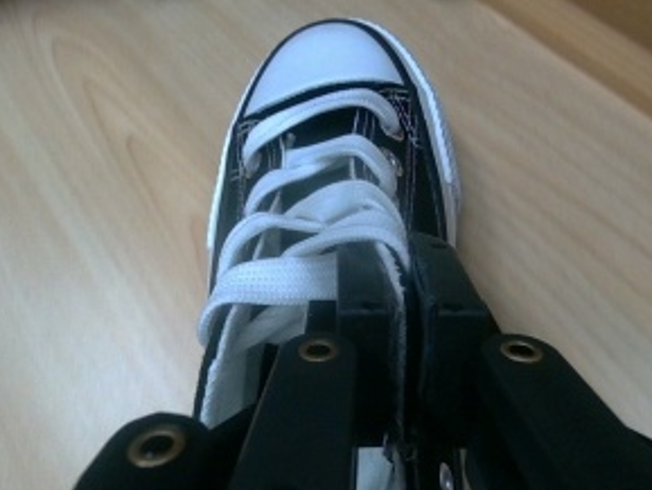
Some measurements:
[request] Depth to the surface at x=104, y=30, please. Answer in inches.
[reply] 10.7 inches
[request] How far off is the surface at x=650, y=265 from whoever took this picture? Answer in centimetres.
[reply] 18.2 centimetres
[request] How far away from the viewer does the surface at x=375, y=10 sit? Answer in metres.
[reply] 0.258 metres
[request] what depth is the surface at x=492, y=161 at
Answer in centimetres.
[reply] 21.0 centimetres
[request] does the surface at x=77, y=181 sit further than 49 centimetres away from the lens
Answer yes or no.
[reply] No
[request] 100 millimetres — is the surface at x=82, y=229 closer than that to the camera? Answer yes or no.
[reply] No
